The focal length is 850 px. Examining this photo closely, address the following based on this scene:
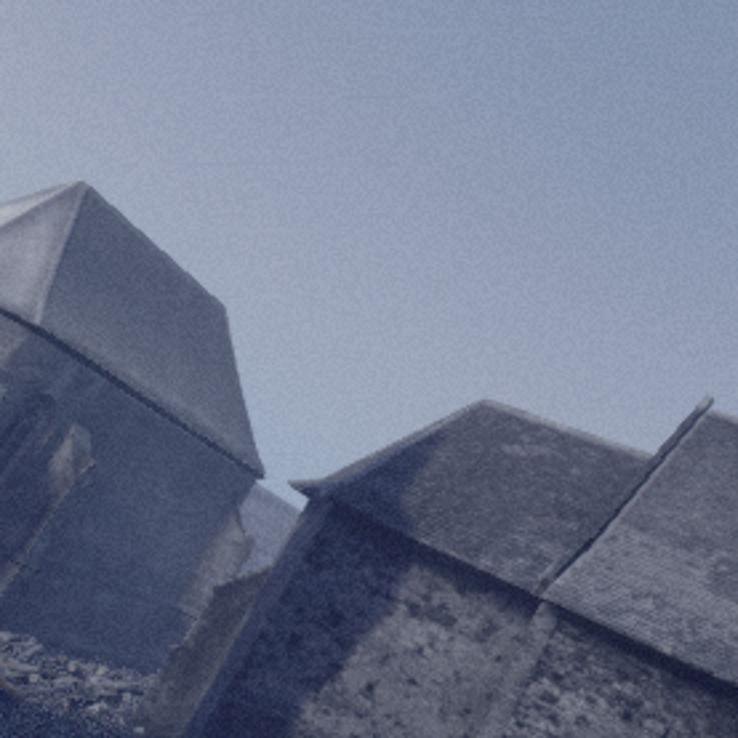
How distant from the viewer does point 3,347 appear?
23510 mm

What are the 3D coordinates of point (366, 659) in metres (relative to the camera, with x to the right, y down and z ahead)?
(0.03, 6.29, 18.09)

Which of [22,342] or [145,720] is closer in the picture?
[145,720]

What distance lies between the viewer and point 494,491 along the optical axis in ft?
65.0

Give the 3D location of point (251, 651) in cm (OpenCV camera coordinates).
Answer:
(-250, 647, 1956)

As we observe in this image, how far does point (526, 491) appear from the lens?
64.7 ft

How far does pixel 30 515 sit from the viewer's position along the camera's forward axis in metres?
24.3

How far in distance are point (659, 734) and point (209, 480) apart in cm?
1876

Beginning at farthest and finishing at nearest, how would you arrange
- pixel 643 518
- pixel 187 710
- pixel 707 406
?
pixel 187 710 → pixel 707 406 → pixel 643 518

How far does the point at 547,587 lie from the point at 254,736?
7.35 m

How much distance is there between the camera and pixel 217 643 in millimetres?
22382

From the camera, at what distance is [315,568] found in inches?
780

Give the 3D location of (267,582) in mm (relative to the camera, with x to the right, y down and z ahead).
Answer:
(-2420, 5563, 22233)

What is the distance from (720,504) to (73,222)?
19336 mm

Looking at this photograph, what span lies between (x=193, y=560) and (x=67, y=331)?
30.5 feet

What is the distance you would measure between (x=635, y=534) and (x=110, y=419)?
619 inches

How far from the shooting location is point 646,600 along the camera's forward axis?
15417 mm

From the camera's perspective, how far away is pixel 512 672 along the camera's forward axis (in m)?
15.8

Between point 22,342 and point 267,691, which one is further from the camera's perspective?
point 22,342

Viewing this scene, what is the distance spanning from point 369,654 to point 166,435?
1201cm

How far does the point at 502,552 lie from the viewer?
1766 cm

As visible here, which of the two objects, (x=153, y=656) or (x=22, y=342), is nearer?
(x=22, y=342)

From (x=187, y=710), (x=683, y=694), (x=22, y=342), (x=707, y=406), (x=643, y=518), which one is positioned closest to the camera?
(x=683, y=694)
